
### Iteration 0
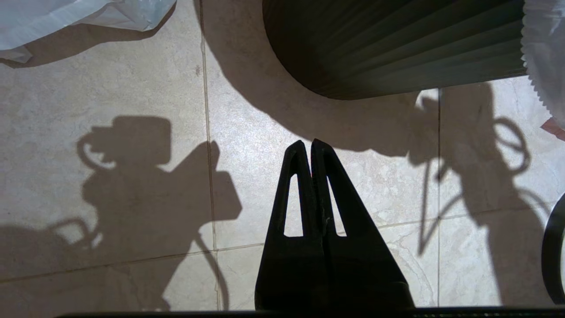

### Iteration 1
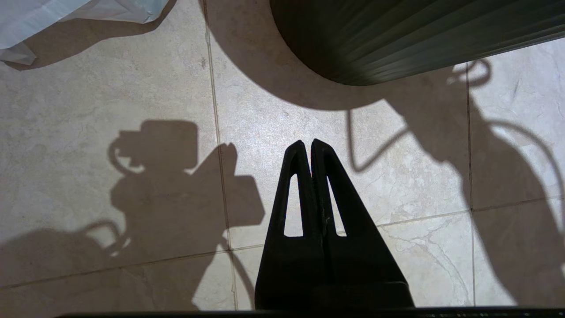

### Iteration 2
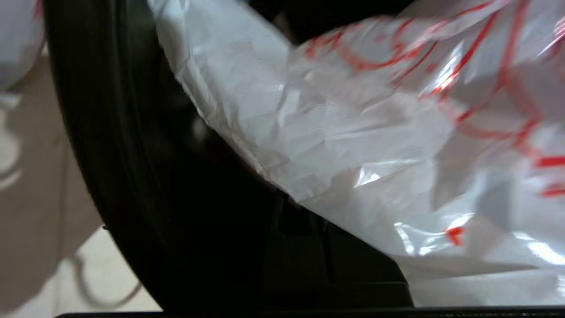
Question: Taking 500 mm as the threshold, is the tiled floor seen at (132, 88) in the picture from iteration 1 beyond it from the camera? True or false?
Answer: false

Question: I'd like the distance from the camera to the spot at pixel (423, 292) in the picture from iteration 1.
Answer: Maybe 359 mm.

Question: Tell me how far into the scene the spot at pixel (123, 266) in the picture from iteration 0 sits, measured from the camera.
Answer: It's 299 mm away.

